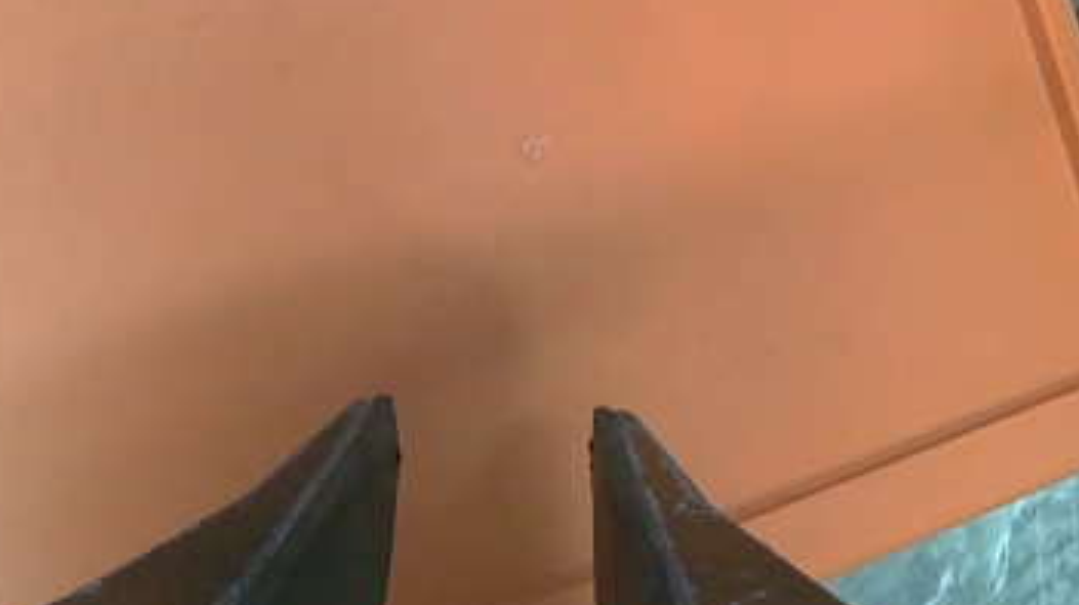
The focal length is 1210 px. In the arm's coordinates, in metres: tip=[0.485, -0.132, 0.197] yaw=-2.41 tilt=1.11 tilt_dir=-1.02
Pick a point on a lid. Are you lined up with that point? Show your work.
Lid: at (158, 75)
Spot straight below the gripper: (429, 449)
Error right in the picture ≈ -0.043 m
Error up in the picture ≈ 0.052 m
Picture right, in the arm's axes = (cos(yaw), sin(yaw)) = (cos(-2.41), sin(-2.41)) = (-0.744, -0.668)
Picture up, in the arm's axes = (-sin(yaw), cos(yaw)) = (0.668, -0.744)
Move = error right × picture right + error up × picture up = -0.043 × (-0.744, -0.668) + 0.052 × (0.668, -0.744) = (0.067, -0.010) m
Target = tip + move = (0.485, -0.132) + (0.067, -0.010) = (0.552, -0.142) m
Length of the move = √(0.067² + (-0.010)²) = 0.068 m
Lined up (within 0.02 m)? 0.068 ≥ 0.02, so no
